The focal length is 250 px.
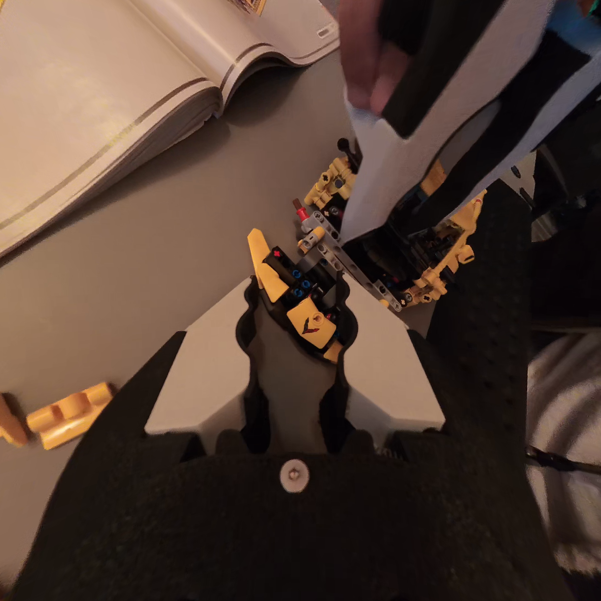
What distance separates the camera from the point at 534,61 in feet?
0.297

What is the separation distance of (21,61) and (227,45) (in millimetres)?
107

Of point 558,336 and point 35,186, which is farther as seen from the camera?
point 558,336

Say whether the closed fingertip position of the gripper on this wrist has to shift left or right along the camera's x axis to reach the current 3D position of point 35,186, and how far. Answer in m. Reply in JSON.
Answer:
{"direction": "left", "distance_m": 0.117}

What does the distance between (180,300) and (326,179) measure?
0.121 metres

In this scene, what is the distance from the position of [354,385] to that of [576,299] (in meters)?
0.315

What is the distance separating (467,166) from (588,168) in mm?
1190

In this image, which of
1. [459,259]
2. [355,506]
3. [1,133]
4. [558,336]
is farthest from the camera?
[558,336]

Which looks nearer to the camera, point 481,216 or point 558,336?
point 558,336

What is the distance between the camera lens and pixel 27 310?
0.104m

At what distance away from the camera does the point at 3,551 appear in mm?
84

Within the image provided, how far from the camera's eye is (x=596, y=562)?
0.503 ft

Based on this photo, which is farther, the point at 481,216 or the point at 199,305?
the point at 481,216

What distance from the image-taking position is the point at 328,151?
227 mm

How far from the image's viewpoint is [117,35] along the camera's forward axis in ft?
0.415

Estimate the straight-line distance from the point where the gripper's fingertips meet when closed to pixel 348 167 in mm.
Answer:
78

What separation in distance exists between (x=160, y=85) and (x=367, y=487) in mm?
190

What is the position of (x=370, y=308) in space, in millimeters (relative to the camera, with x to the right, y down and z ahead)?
(29, 3, 104)

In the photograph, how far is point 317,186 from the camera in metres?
0.170

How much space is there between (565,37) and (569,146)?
1334 mm

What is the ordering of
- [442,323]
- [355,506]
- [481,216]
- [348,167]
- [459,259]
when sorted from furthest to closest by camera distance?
[481,216], [442,323], [459,259], [348,167], [355,506]

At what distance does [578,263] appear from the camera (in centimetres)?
26.2

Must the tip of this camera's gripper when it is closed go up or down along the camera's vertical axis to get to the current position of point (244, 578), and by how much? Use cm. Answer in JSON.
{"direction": "down", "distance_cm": 5.7}

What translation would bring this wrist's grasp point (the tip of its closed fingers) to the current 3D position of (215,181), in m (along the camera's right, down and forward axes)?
(-0.055, -0.063, 0.011)

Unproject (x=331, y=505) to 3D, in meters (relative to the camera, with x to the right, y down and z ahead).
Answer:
(0.006, 0.037, 0.046)

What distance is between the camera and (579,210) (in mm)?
1349

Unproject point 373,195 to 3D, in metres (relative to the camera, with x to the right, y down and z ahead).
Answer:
(0.031, -0.045, 0.107)
